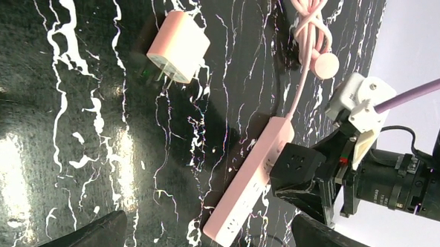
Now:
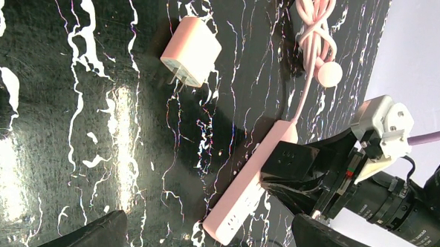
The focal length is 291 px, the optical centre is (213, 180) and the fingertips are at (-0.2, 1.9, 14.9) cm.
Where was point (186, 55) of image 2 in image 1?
[173, 50]
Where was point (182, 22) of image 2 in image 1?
[168, 17]
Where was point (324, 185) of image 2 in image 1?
[317, 177]
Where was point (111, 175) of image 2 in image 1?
[100, 175]
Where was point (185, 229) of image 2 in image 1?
[180, 228]
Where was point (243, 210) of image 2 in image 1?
[243, 212]
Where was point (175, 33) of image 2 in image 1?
[161, 28]
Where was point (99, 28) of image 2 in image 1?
[81, 25]
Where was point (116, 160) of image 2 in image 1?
[104, 160]
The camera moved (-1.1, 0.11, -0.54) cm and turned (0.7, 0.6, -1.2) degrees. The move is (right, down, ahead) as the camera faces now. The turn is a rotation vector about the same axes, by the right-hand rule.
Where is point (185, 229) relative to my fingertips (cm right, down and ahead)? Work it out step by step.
Match in image 1: (180, 228)
Lens distortion: small
Corrected for the turn = (180, 228) rotated by (-0.7, -0.6, 1.2) degrees = (176, 231)
Disparity in x = 176 - 185 = -9 px, too small to triangulate
Depth ≈ 35.9 cm
Right of the camera = (x - centre x) · depth / focal length = (185 - 213) · 35.9 / 291 = -3.5 cm
Down from the camera = (y - centre y) · depth / focal length = (229 - 180) · 35.9 / 291 = 6.0 cm
From the fingertips = (right, down, depth) - fingertips = (-3.5, 6.0, 35.9) - (-0.2, 1.9, 14.9) = (-3.3, 4.1, 21.0) cm
Is that point where the fingertips would close? no
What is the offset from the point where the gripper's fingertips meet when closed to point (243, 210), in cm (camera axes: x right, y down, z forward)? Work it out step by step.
Match in image 1: (243, 212)
Lens distortion: small
Corrected for the turn = (243, 212) rotated by (-0.7, -0.6, 1.2) degrees = (239, 216)
Disparity in y = 216 - 210 = 6 px, too small to triangulate
Depth ≈ 39.5 cm
Right of the camera = (x - centre x) · depth / focal length = (243 - 213) · 39.5 / 291 = 4.1 cm
Down from the camera = (y - centre y) · depth / focal length = (210 - 180) · 39.5 / 291 = 4.1 cm
From the fingertips = (right, down, depth) - fingertips = (4.1, 4.1, 39.5) - (-0.2, 1.9, 14.9) = (4.3, 2.2, 24.6) cm
Is that point where the fingertips would close? no
